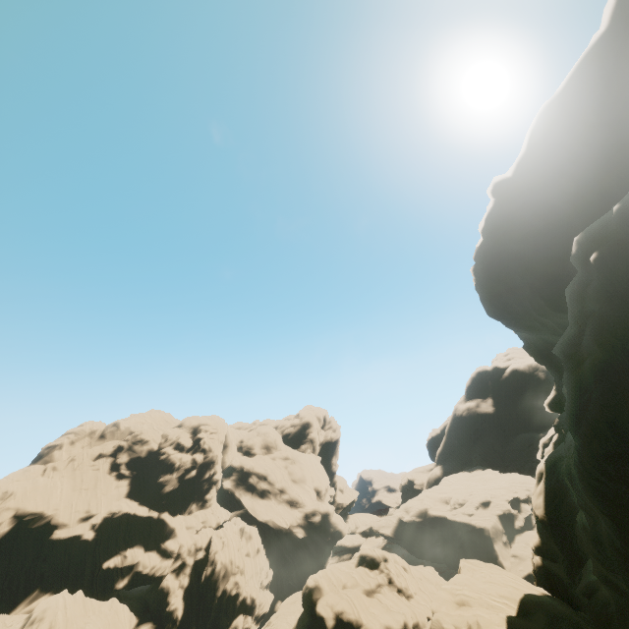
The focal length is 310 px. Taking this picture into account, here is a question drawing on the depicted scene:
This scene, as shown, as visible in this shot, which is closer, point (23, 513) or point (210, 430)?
point (23, 513)

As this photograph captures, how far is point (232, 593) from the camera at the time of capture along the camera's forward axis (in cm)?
5016

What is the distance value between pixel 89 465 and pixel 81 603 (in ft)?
76.3

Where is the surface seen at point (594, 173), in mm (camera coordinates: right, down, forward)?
(22574, -11386, 25391)

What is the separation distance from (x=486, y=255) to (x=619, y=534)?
32.5 m

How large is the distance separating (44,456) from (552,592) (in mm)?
75896

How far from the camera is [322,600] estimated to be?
110ft

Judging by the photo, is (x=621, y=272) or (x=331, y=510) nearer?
(x=621, y=272)

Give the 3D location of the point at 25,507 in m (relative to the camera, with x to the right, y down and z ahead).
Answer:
(-41.76, 27.86, 45.38)

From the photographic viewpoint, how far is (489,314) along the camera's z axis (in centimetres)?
3969

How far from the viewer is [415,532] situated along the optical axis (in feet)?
222

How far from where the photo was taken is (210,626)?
47938 millimetres

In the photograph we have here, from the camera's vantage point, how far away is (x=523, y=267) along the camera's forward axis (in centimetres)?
3184

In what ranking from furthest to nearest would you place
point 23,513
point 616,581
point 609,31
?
point 23,513
point 609,31
point 616,581

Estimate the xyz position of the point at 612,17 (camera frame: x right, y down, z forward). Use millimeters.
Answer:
(22940, -22865, 24188)

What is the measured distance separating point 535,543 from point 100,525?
59341 millimetres

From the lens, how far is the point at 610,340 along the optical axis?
390 inches

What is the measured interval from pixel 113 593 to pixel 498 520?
64.1m

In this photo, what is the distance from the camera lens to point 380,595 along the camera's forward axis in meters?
34.8

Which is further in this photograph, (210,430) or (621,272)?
(210,430)

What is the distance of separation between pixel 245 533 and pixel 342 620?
1353 inches

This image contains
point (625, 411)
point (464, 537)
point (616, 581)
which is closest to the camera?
point (625, 411)

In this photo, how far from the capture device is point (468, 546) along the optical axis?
185ft
